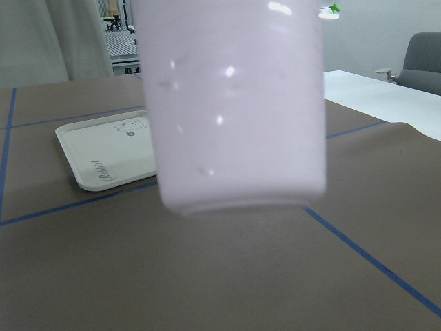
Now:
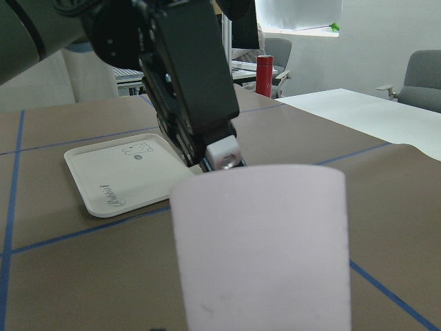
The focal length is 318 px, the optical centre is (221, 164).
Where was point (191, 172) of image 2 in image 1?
hidden
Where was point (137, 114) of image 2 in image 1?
[131, 92]
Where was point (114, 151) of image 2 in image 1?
[107, 127]
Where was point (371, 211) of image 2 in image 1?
[363, 186]
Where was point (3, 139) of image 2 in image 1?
out of view
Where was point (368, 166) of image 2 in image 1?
[363, 143]
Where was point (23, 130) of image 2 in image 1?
[14, 107]
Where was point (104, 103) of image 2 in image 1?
[97, 82]
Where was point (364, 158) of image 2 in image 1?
[359, 136]
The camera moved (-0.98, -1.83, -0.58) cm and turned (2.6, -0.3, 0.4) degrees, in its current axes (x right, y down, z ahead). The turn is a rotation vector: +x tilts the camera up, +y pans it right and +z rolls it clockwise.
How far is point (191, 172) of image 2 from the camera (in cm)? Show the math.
Match in image 1: hidden, so can't triangulate
Depth by eye ≈ 64.6 cm
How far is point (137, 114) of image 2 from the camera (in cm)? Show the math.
Match in image 1: (131, 92)
Lens distortion: small
With the camera's turn undone = (131, 92) rotated by (-2.6, 0.3, -0.4) degrees = (133, 108)
Parallax in y = 108 − 114 = -6 px, too small to triangulate
Depth by eye ≈ 101.8 cm
